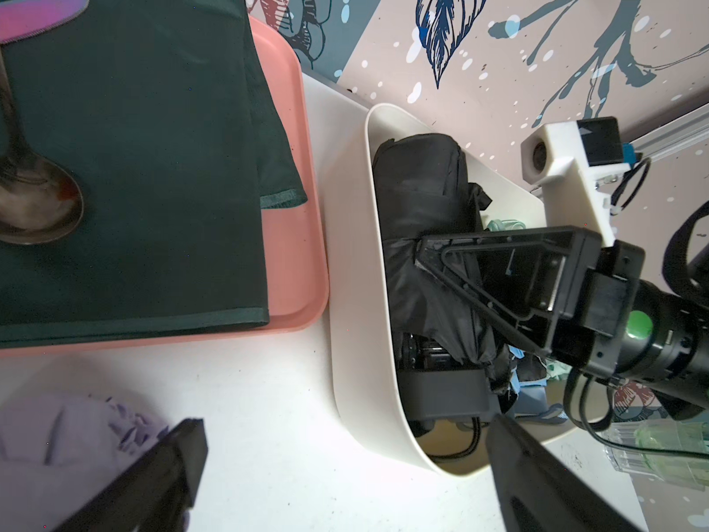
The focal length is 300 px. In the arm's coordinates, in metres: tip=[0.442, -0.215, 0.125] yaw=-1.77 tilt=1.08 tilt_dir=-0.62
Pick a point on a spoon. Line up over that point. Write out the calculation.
Spoon: at (24, 203)
Where the gripper would land: (232, 426)
Gap right in the image ≈ -0.116 m
Gap up in the image ≈ 0.085 m
Image right, in the arm's axes = (cos(yaw), sin(yaw)) = (cos(-1.77), sin(-1.77)) = (-0.198, -0.980)
Image up, in the arm's axes = (-sin(yaw), cos(yaw)) = (0.980, -0.198)
Move = gap right × image right + gap up × image up = -0.116 × (-0.198, -0.980) + 0.085 × (0.980, -0.198) = (0.106, 0.097) m
New position = tip + move = (0.442, -0.215) + (0.106, 0.097) = (0.548, -0.118) m
Length of the move = √(0.106² + 0.097²) = 0.144 m
Lined up already (within 0.02 m)? 0.144 ≥ 0.02, so no
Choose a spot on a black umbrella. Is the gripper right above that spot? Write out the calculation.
Black umbrella: at (425, 193)
Where the gripper would land: (232, 426)
Gap right in the image ≈ 0.059 m
Gap up in the image ≈ 0.117 m
Image right, in the arm's axes = (cos(yaw), sin(yaw)) = (cos(-1.77), sin(-1.77)) = (-0.198, -0.980)
Image up, in the arm's axes = (-sin(yaw), cos(yaw)) = (0.980, -0.198)
Move = gap right × image right + gap up × image up = 0.059 × (-0.198, -0.980) + 0.117 × (0.980, -0.198) = (0.103, -0.081) m
New position = tip + move = (0.442, -0.215) + (0.103, -0.081) = (0.545, -0.296) m
Length of the move = √(0.103² + (-0.081)²) = 0.131 m
Lined up (within 0.02 m)? 0.131 ≥ 0.02, so no
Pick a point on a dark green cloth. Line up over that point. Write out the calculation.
Dark green cloth: at (134, 161)
Where the gripper would land: (232, 426)
Gap right in the image ≈ -0.086 m
Gap up in the image ≈ 0.132 m
Image right, in the arm's axes = (cos(yaw), sin(yaw)) = (cos(-1.77), sin(-1.77)) = (-0.198, -0.980)
Image up, in the arm's axes = (-sin(yaw), cos(yaw)) = (0.980, -0.198)
Move = gap right × image right + gap up × image up = -0.086 × (-0.198, -0.980) + 0.132 × (0.980, -0.198) = (0.146, 0.058) m
New position = tip + move = (0.442, -0.215) + (0.146, 0.058) = (0.588, -0.157) m
Length of the move = √(0.146² + 0.058²) = 0.157 m
Lined up already (within 0.02 m)? 0.157 ≥ 0.02, so no
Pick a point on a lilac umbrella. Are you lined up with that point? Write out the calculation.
Lilac umbrella: at (43, 455)
Where the gripper would land: (232, 426)
Gap right in the image ≈ -0.076 m
Gap up in the image ≈ -0.007 m
Image right, in the arm's axes = (cos(yaw), sin(yaw)) = (cos(-1.77), sin(-1.77)) = (-0.198, -0.980)
Image up, in the arm's axes = (-sin(yaw), cos(yaw)) = (0.980, -0.198)
Move = gap right × image right + gap up × image up = -0.076 × (-0.198, -0.980) + (-0.007) × (0.980, -0.198) = (0.008, 0.076) m
New position = tip + move = (0.442, -0.215) + (0.008, 0.076) = (0.450, -0.139) m
Length of the move = √(0.008² + 0.076²) = 0.076 m
Lined up (within 0.02 m)? 0.076 ≥ 0.02, so no
